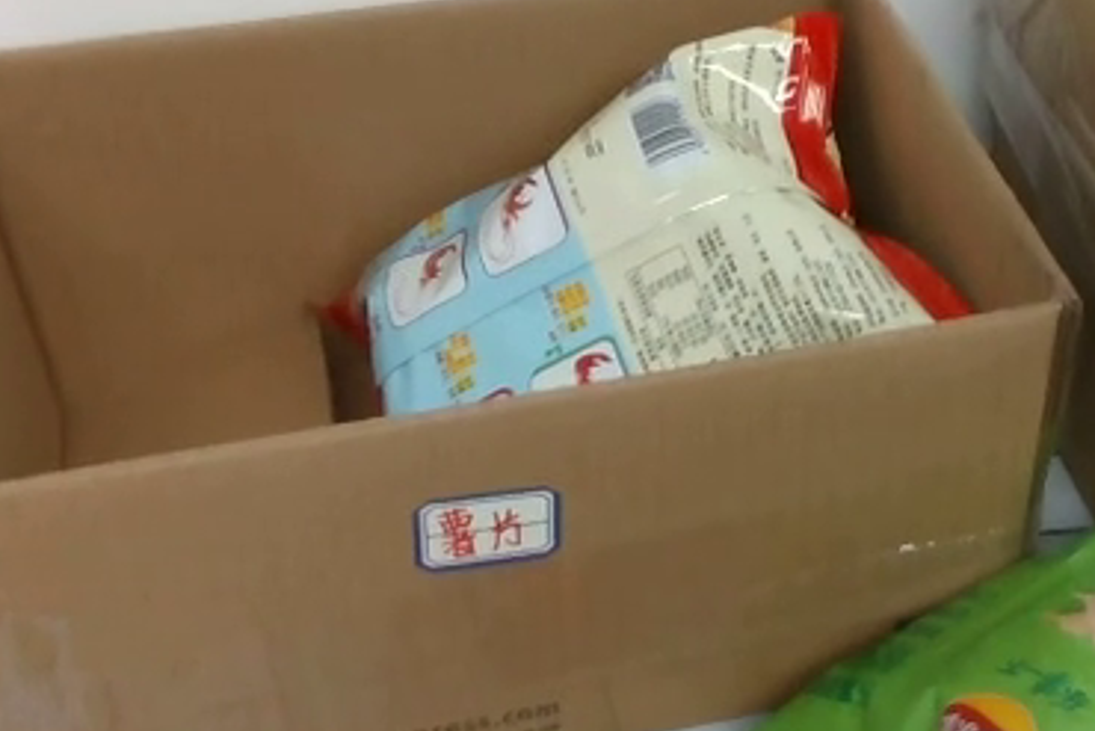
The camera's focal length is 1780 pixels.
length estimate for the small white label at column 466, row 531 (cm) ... 3.7
